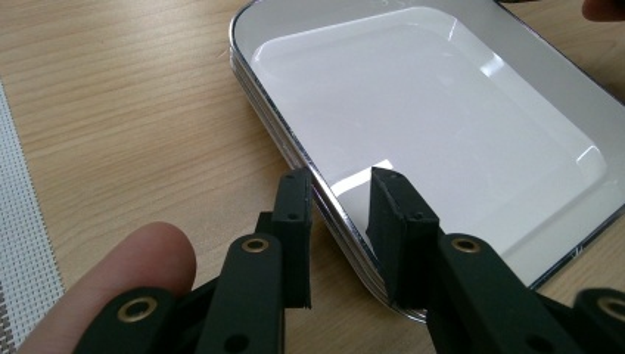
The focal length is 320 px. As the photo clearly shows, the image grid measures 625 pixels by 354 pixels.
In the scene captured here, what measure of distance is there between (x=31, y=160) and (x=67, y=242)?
1.52 inches

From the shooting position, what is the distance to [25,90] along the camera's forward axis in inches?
5.32

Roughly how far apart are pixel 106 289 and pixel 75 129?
102 mm

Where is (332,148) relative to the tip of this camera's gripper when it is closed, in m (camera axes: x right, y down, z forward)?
(-0.001, -0.020, 0.022)

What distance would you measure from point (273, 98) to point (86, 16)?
0.11 meters

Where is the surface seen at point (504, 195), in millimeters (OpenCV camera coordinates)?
(90, 8, 148)

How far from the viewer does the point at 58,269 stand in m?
0.10

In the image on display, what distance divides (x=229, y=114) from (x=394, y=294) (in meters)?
0.11

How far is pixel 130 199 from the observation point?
12.0cm

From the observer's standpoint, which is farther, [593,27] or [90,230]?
[593,27]

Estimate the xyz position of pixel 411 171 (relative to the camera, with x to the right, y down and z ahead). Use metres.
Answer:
(0.045, -0.002, 0.143)

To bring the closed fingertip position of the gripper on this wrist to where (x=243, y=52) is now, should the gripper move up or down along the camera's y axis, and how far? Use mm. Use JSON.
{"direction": "up", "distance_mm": 62}

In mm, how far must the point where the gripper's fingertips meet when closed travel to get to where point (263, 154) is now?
45

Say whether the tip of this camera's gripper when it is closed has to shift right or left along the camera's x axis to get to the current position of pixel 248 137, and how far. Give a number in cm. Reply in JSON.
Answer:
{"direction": "left", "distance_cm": 3.8}

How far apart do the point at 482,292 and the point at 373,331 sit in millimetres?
68

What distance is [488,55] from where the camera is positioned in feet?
0.63

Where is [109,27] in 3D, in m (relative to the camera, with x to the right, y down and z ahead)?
(-0.103, -0.076, 0.161)

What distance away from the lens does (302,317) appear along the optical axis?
0.362 feet

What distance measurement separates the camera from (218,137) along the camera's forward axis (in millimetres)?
140

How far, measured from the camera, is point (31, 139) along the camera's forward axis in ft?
0.41

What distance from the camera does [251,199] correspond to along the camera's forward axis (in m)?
0.13

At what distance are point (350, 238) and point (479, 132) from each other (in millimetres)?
116

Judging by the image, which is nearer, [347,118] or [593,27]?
[347,118]

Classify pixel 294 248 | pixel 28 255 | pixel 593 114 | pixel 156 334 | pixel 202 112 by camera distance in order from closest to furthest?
1. pixel 156 334
2. pixel 294 248
3. pixel 28 255
4. pixel 202 112
5. pixel 593 114

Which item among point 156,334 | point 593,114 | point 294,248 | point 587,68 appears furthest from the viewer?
point 587,68

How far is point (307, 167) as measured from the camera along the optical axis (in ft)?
0.32

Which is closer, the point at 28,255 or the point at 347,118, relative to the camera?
the point at 28,255
